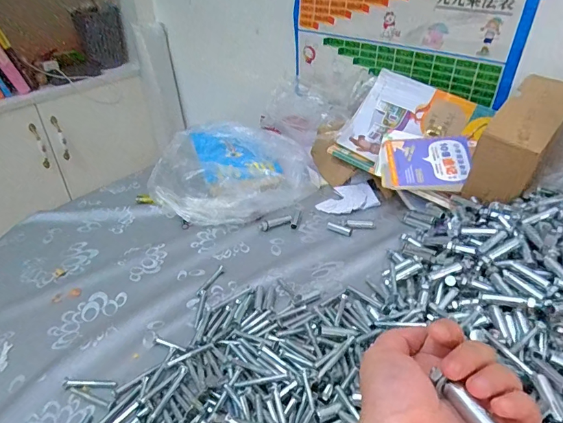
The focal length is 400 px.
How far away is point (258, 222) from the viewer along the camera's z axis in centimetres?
63.2

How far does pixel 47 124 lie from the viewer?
3.899 ft

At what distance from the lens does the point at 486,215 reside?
55.3cm

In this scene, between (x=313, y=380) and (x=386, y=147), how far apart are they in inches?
15.79

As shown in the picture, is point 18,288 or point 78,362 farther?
point 18,288

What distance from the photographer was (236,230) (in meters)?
0.624

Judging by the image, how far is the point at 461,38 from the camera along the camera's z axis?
70.0cm

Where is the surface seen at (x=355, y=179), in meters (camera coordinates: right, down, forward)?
(0.129, -0.056, 0.710)

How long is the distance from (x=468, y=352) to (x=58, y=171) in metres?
1.355

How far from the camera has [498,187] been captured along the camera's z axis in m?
0.572

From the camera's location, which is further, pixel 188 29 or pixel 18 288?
pixel 188 29

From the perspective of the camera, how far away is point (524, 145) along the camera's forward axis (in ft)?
1.728

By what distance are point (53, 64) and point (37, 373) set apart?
1.124 m

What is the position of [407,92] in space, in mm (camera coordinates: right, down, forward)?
(228, -217, 743)

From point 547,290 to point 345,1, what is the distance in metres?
0.642

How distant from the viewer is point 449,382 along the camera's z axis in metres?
0.226

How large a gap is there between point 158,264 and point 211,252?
7.7cm

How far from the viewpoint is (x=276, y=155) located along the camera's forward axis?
2.361 feet

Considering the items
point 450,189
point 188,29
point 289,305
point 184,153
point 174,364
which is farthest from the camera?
point 188,29

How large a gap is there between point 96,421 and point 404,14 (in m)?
0.779

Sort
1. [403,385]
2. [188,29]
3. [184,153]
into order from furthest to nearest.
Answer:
[188,29] → [184,153] → [403,385]

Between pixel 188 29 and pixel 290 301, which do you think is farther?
pixel 188 29

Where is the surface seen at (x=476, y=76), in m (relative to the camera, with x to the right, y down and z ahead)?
(0.335, -0.232, 0.712)
